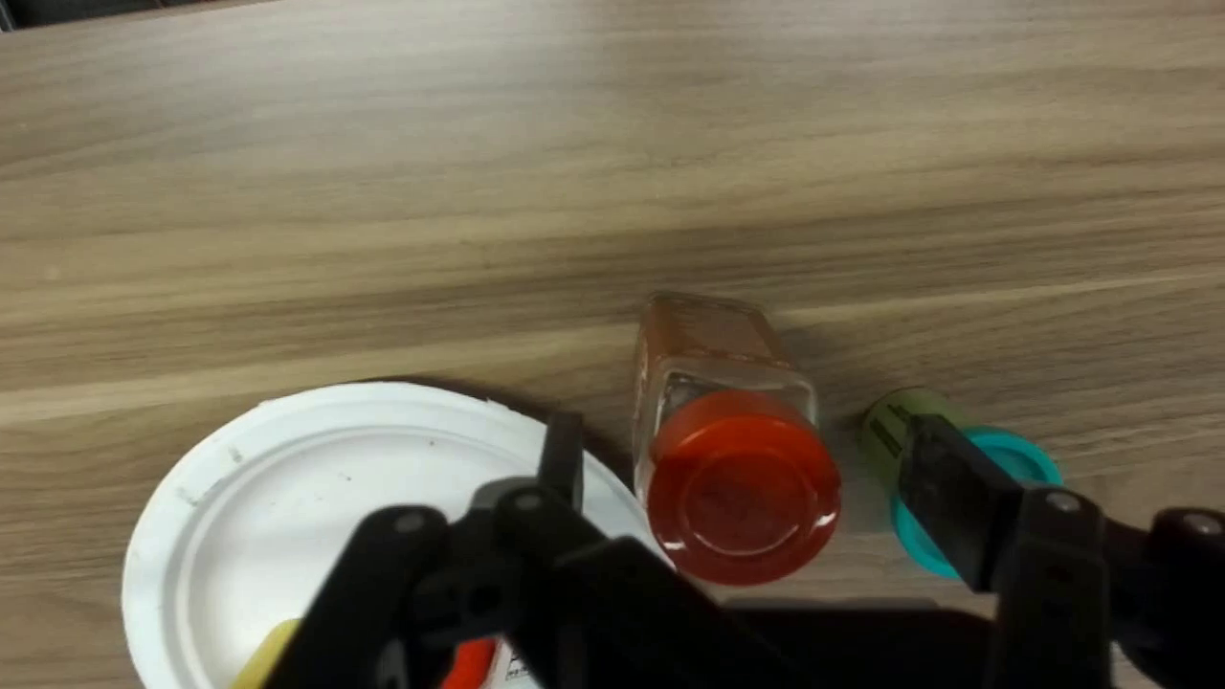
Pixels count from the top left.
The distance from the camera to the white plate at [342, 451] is 263 mm.
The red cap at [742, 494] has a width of 42 mm.
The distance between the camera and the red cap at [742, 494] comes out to 154 mm.
